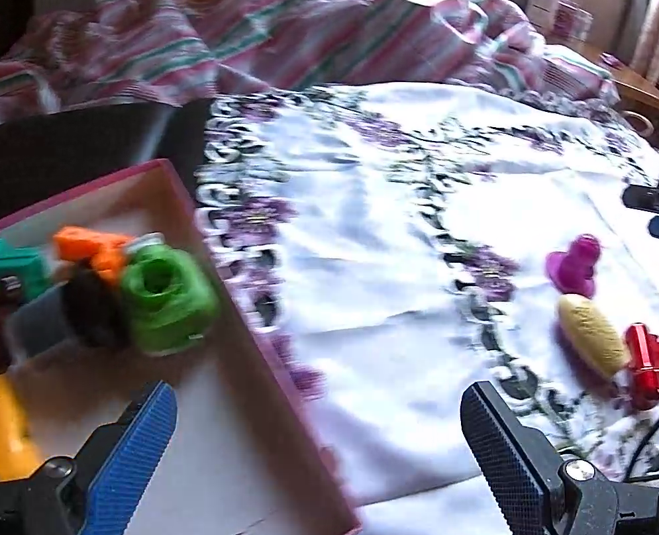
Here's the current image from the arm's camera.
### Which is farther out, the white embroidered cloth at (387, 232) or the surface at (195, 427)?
The white embroidered cloth at (387, 232).

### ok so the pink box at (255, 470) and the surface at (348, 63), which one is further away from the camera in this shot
The surface at (348, 63).

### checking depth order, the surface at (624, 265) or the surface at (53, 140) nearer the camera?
The surface at (624, 265).

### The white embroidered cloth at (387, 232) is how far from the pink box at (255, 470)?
8.3 in.

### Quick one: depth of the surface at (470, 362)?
9.8 in.

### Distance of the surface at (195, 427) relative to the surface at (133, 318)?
2.7 in.

